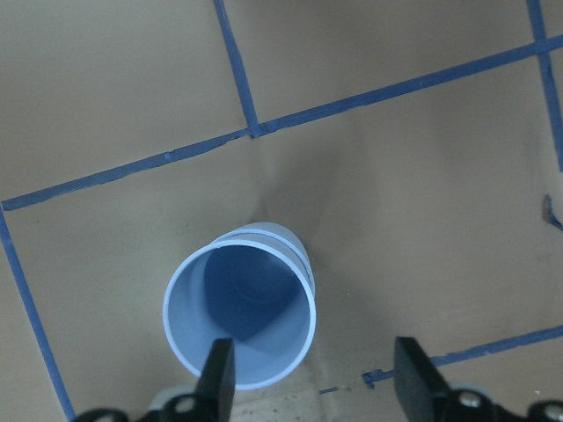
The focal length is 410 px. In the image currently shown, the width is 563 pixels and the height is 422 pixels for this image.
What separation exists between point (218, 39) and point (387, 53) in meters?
0.139

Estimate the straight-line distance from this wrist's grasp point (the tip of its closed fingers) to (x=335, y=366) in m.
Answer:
0.223

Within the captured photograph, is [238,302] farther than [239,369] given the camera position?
Yes

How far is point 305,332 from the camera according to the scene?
23.3cm

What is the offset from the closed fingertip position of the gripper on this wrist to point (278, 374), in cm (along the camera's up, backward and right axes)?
(-3.0, -6.0, -1.5)

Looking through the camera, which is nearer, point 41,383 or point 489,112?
point 489,112

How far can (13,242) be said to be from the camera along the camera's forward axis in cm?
36.5

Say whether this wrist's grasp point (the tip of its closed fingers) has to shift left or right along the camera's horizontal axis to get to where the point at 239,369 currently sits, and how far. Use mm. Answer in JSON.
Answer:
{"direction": "left", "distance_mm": 38}

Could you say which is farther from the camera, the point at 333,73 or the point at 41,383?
the point at 41,383

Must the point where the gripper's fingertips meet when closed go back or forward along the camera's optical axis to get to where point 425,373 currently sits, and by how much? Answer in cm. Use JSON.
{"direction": "back", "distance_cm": 3.5}

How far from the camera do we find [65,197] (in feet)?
1.172

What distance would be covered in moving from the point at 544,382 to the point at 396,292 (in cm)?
15.6

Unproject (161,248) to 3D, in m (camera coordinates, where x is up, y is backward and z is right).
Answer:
(-0.036, -0.359, -0.111)

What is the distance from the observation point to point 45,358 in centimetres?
37.7

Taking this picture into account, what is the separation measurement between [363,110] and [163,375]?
0.974ft

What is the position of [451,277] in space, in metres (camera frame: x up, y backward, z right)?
(-0.060, -0.349, 0.142)

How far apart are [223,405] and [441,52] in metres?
0.313

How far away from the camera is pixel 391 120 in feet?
1.104

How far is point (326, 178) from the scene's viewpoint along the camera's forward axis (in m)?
0.345

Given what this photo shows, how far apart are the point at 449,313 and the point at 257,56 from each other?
27.3 centimetres

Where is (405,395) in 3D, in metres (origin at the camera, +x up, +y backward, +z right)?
(-0.063, -0.137, 0.040)

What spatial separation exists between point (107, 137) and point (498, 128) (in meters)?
0.328

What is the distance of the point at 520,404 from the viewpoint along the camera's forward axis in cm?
36.0

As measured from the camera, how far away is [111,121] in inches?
13.68

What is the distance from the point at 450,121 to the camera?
33.4 centimetres

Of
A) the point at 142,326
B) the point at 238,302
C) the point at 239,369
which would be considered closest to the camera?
the point at 239,369

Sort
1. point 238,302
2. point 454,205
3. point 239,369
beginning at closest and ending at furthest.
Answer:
point 239,369 < point 238,302 < point 454,205
